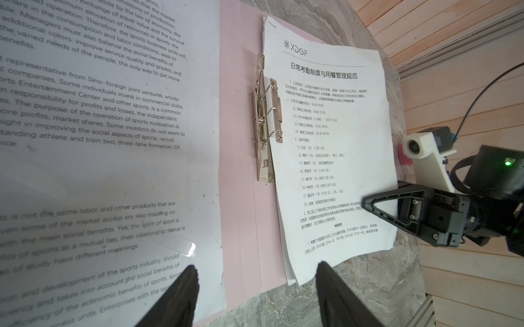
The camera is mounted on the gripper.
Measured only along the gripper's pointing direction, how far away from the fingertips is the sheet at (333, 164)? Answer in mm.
181

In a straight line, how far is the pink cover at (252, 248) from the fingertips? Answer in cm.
9.5

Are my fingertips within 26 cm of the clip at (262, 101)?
yes

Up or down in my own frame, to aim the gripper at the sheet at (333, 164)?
down

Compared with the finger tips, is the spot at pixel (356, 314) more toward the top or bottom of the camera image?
bottom

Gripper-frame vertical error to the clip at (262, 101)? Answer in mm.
up by 58

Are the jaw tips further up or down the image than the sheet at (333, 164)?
down

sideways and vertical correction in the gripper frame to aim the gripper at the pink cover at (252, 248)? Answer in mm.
left by 3 and down by 63

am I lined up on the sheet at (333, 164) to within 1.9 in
no

